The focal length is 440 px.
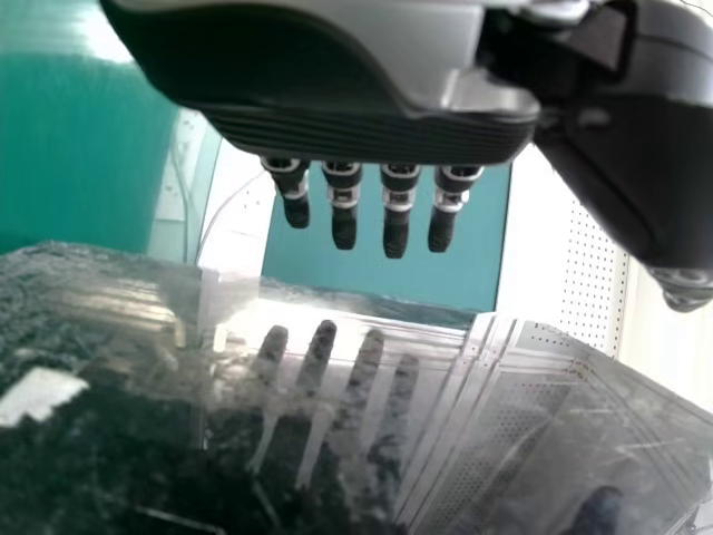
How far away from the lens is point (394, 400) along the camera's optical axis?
8.8cm

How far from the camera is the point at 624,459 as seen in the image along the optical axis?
0.249ft

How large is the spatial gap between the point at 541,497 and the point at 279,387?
0.171 ft

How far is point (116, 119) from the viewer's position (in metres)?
0.200

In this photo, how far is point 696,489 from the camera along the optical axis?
0.065 meters

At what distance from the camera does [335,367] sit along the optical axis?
0.099 meters

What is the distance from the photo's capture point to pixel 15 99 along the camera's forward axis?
116 millimetres

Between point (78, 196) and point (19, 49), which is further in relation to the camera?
point (78, 196)

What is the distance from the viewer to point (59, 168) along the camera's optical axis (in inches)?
6.12

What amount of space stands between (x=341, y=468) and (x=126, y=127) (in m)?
0.224

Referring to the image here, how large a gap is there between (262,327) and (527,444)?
2.77 inches

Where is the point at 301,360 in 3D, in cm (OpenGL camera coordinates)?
(-1.5, -2.4, -9.8)

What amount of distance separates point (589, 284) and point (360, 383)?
0.674 meters

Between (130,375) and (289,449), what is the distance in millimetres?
34

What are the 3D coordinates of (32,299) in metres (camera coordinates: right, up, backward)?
(-0.083, -0.011, -0.090)

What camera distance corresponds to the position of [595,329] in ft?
2.081

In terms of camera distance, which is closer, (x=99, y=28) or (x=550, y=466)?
(x=550, y=466)

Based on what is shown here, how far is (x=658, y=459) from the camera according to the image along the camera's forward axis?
76 millimetres

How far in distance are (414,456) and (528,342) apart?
9.3 cm

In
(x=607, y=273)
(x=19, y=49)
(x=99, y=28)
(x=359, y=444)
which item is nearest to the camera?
(x=359, y=444)

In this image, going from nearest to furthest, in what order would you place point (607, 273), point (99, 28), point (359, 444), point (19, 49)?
point (359, 444)
point (19, 49)
point (99, 28)
point (607, 273)

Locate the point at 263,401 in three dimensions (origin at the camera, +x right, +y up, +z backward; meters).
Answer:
(-0.019, -0.027, -0.077)

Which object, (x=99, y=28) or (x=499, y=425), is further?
(x=99, y=28)
